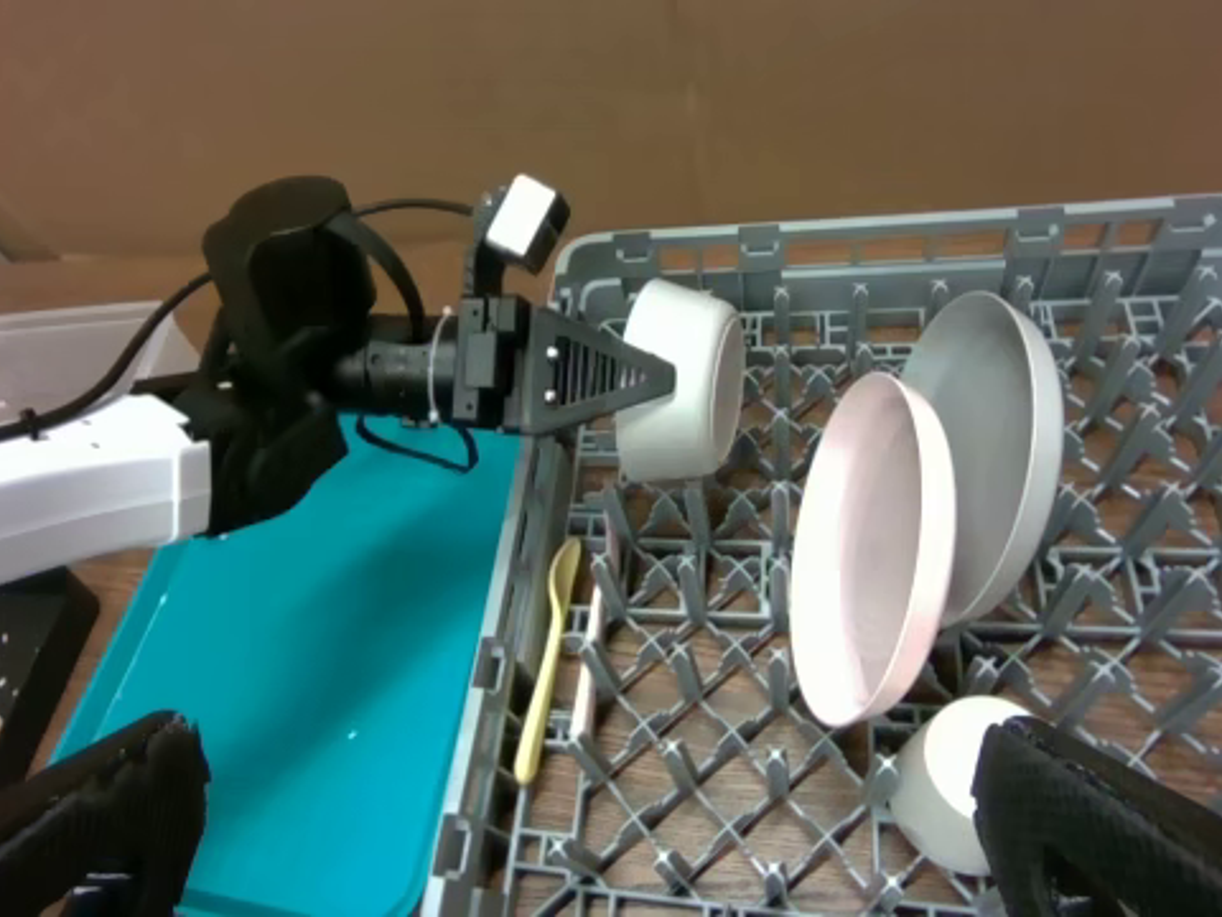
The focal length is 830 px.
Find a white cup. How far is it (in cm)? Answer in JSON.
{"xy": [678, 431], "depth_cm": 44.9}
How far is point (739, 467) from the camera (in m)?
0.602
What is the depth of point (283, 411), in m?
0.401
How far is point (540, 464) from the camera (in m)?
0.556
